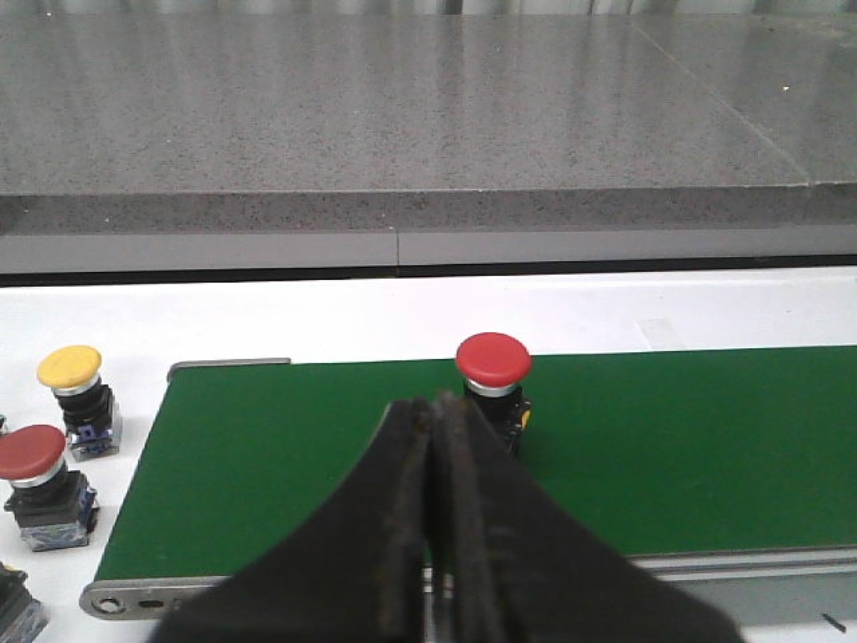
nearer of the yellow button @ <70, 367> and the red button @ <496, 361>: the red button
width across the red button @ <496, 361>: 37 millimeters
